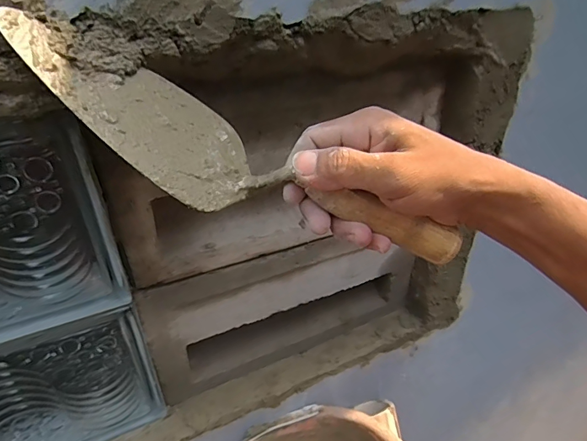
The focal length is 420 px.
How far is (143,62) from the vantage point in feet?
0.949

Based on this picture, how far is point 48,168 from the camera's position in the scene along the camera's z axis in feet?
1.100

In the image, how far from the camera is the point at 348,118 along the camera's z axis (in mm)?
277

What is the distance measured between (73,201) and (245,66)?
0.179m

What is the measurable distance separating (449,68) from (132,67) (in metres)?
0.324

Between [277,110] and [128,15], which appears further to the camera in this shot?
[277,110]

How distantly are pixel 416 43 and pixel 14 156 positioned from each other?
340mm

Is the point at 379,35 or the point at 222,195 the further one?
the point at 379,35

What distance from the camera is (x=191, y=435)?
0.495 metres

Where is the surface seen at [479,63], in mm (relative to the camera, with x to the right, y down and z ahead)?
(192, -160, 437)

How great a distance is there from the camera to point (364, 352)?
0.593 m

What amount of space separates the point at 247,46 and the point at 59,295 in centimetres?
27.2

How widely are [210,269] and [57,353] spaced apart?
0.167 meters

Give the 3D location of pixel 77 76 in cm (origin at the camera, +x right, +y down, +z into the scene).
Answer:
(-12.2, -8.0, 25.2)

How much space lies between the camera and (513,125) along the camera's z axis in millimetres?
2152

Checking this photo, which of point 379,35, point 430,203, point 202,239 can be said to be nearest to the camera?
point 430,203

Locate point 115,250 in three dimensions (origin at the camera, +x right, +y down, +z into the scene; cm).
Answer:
(-16.6, 2.9, 39.7)

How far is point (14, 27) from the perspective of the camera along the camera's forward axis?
24.2 cm

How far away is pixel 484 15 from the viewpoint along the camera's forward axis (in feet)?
1.345

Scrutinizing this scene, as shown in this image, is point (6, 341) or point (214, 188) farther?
point (6, 341)

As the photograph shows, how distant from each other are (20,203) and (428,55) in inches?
15.36

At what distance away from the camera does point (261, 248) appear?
0.481 m

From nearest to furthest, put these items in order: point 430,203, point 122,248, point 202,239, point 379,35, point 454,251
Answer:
point 430,203 < point 454,251 < point 379,35 < point 122,248 < point 202,239
